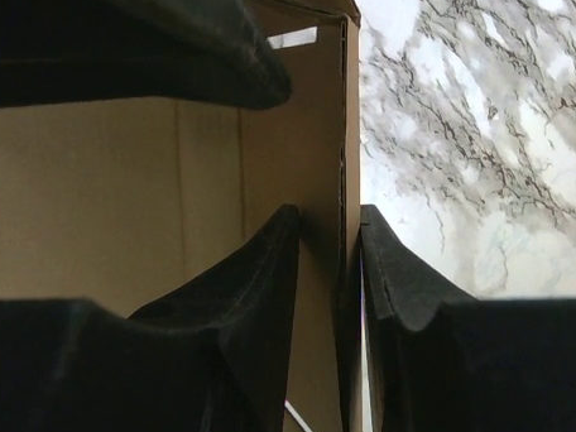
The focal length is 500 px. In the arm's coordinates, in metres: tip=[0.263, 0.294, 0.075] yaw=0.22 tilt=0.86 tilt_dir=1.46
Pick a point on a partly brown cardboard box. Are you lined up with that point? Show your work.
Partly brown cardboard box: at (105, 201)
Where the gripper would land if lowered vertically: (327, 215)
Error right in the picture ~ -0.067 m
Error up in the picture ~ 0.000 m
Picture right, in the arm's axes = (cos(yaw), sin(yaw)) = (cos(0.22), sin(0.22)) = (0.976, 0.218)
Picture up, in the arm's axes = (-sin(yaw), cos(yaw)) = (-0.218, 0.976)
Move = error right * picture right + error up * picture up = -0.067 * (0.976, 0.218) + 0.000 * (-0.218, 0.976) = (-0.065, -0.015) m
New position = tip + move = (0.263, 0.294) + (-0.065, -0.015) = (0.198, 0.279) m
Distance to move = sqrt((-0.065)**2 + (-0.015)**2) = 0.067 m
Lined up (within 0.02 m)? 0.067 >= 0.02, so no
